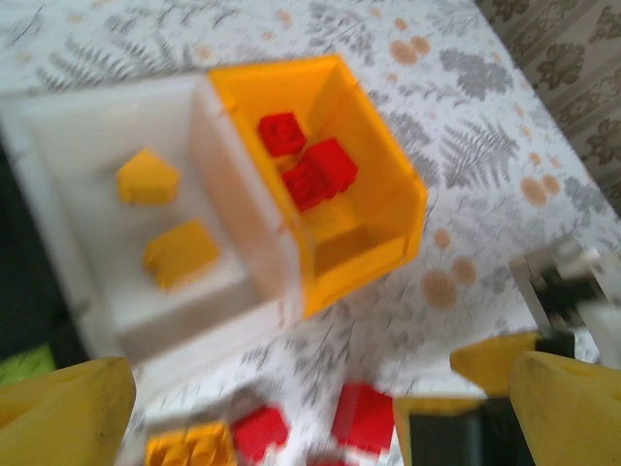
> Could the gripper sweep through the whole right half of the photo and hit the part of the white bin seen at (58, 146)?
no
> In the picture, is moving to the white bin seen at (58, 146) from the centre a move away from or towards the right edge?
away from
